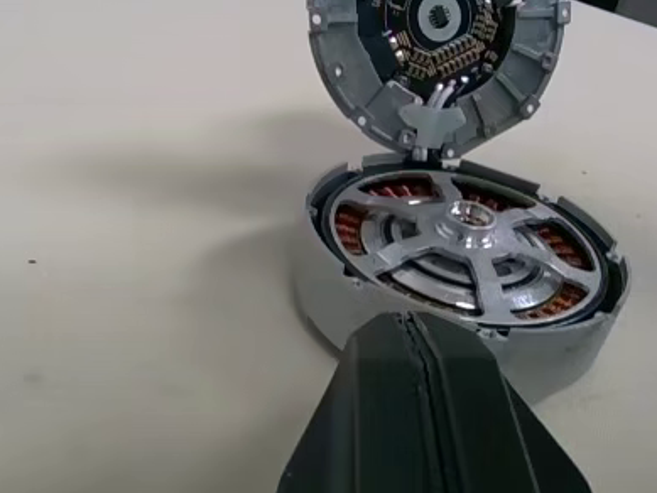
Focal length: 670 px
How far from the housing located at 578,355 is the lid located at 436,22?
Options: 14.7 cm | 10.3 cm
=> 10.3 cm
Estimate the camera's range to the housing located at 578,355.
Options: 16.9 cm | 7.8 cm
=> 16.9 cm
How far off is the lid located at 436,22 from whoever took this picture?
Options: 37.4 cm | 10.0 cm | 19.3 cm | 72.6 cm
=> 19.3 cm
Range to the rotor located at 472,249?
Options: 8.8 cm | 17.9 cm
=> 17.9 cm
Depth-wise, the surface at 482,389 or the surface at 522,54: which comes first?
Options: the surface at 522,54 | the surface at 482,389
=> the surface at 482,389
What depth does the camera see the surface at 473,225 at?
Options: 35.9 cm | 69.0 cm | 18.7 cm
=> 18.7 cm
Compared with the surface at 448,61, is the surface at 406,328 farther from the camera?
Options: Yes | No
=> No
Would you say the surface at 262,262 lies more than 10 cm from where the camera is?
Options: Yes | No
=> Yes
